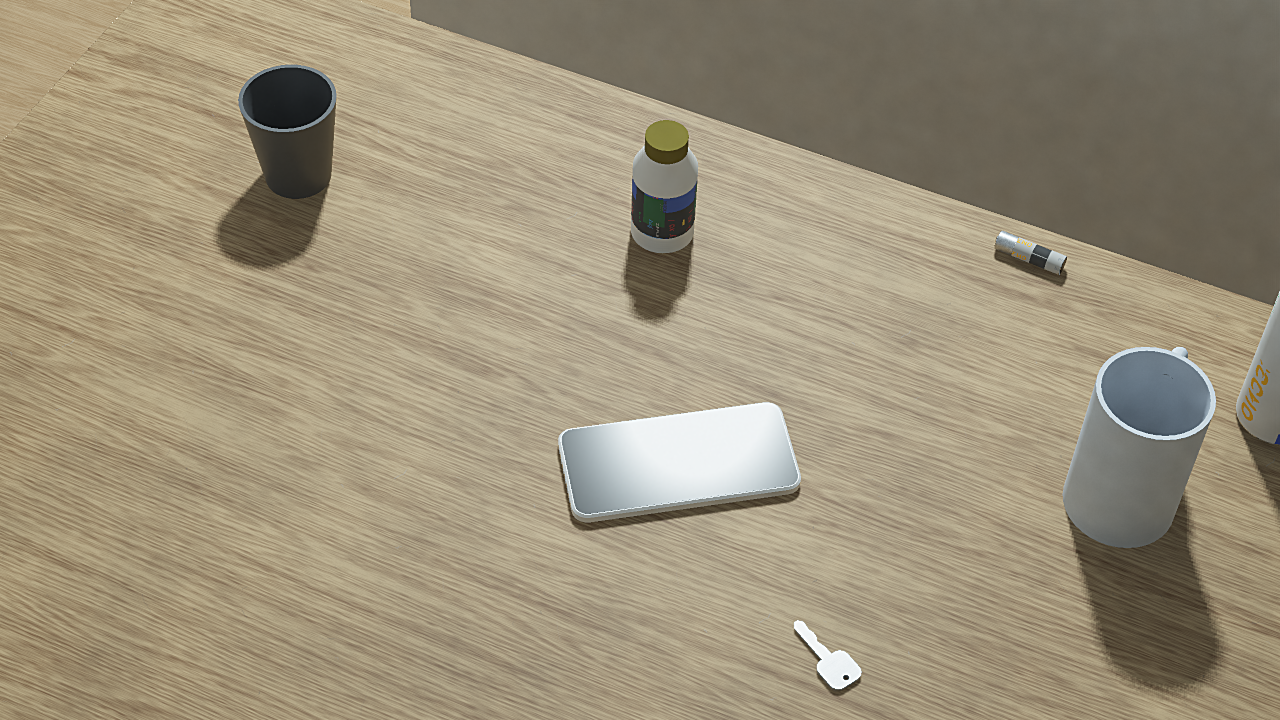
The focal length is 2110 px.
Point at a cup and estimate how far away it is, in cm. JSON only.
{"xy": [290, 107], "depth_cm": 152.4}
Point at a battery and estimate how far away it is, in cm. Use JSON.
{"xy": [1030, 252], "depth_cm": 149.2}
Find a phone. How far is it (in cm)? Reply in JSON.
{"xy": [678, 462], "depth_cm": 137.2}
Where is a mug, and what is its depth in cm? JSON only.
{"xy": [1128, 464], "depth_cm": 128.5}
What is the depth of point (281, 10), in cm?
165.4
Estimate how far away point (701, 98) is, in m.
2.097
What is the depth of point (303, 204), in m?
1.522
